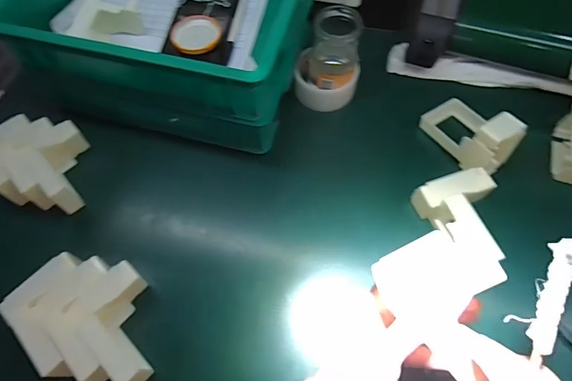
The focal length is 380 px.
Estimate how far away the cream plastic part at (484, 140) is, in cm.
45.9
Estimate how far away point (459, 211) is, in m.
0.383
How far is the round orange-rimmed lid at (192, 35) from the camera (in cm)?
47.5
